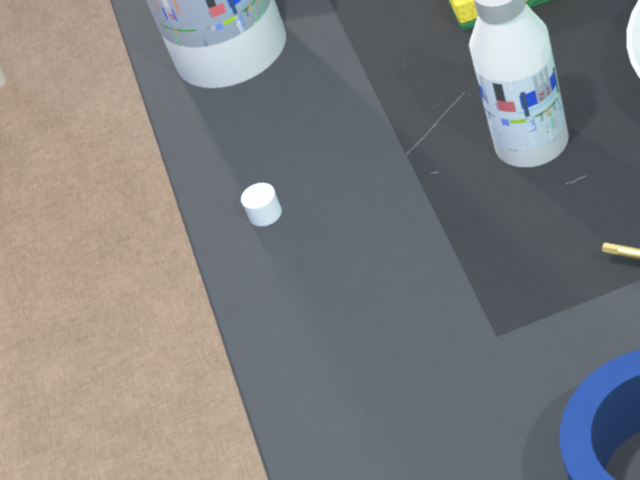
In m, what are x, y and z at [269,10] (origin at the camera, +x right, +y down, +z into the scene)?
(-0.037, -0.168, 1.093)

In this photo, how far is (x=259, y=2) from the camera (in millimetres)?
1078

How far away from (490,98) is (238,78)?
0.238 meters

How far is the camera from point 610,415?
785mm

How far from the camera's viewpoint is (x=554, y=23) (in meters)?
1.056

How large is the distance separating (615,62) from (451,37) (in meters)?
0.126

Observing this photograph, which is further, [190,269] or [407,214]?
[190,269]

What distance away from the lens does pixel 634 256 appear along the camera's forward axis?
2.873ft

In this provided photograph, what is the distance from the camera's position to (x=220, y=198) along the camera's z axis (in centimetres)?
102.5

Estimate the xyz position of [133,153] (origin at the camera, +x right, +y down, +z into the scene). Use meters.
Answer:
(-0.254, -0.118, 2.034)

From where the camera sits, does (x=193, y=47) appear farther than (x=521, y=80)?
Yes

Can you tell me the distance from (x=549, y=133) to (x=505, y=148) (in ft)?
0.101

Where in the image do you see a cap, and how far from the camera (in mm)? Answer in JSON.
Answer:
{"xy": [261, 204], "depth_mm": 983}

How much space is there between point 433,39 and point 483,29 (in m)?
0.177

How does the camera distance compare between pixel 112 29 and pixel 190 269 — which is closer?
pixel 190 269

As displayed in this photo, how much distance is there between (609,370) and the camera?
78.3 cm

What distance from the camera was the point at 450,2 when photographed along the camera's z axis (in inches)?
42.85

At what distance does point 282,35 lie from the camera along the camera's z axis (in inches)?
44.00
